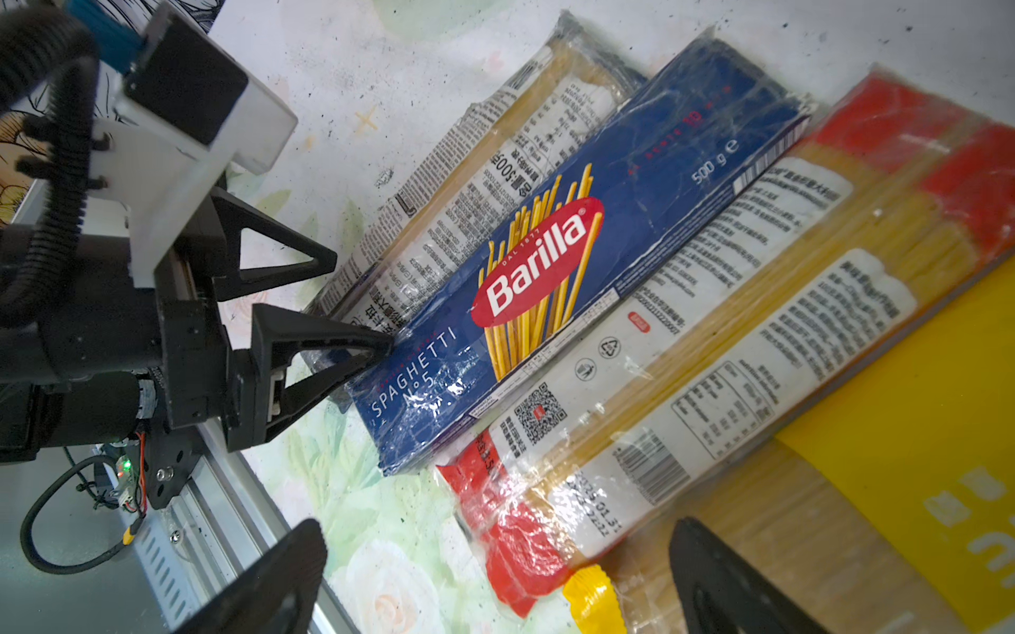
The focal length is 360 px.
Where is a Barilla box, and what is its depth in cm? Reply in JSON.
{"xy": [713, 120], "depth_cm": 16.3}
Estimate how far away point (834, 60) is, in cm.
18.3
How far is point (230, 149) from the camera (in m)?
0.141
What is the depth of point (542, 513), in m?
0.168
